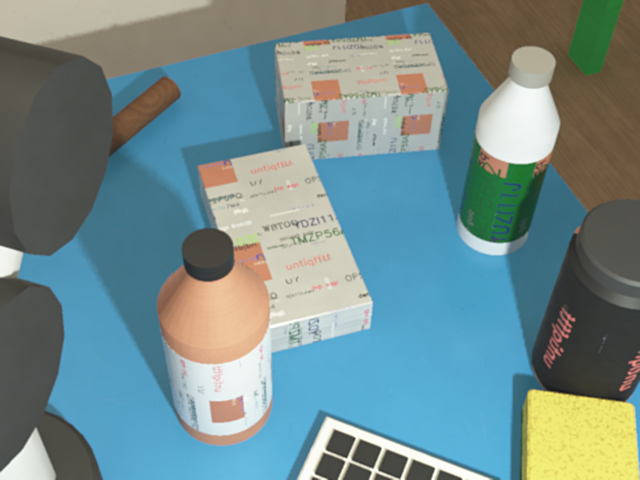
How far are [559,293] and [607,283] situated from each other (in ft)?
0.17

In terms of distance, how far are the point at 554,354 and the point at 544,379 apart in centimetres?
3.3

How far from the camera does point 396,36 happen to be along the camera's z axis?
849 mm

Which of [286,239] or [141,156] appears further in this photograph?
[141,156]

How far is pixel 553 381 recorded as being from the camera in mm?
681

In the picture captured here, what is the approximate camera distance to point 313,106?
79.8cm

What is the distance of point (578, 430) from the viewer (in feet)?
2.13

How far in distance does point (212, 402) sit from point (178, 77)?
39.3 centimetres

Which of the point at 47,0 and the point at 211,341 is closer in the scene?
the point at 211,341

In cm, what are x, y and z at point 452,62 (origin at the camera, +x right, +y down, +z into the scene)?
(12.8, -17.2, 93.5)

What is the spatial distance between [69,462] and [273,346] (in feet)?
0.55

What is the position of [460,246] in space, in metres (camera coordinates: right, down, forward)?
(0.115, 0.005, 0.788)

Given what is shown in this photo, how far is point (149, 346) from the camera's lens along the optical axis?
719 millimetres

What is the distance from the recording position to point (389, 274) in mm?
768

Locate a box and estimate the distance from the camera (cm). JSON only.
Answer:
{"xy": [360, 95], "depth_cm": 79.8}

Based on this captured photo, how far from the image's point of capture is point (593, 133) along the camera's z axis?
213.0 cm

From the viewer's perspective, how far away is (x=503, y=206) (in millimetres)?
738

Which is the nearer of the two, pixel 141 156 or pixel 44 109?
pixel 44 109
